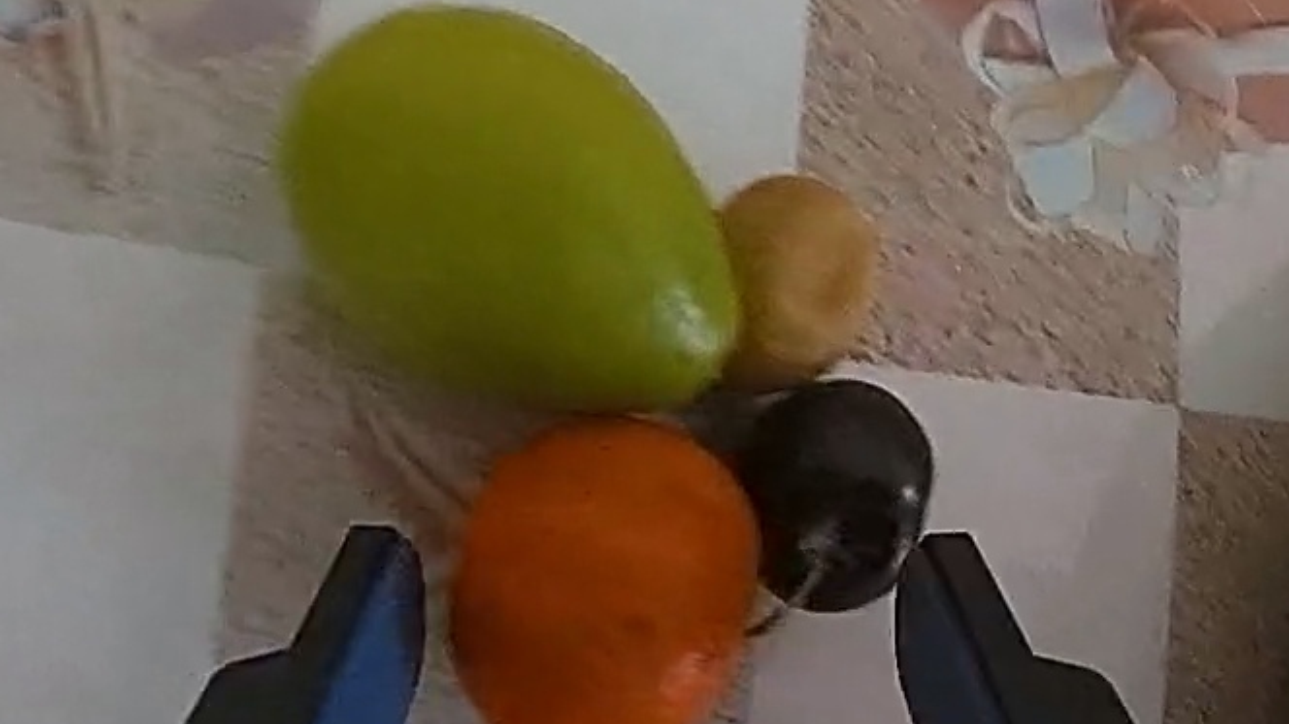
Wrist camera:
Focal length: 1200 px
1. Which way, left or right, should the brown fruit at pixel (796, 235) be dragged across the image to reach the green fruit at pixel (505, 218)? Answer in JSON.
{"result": "left"}
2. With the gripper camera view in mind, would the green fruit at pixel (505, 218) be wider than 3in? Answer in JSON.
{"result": false}
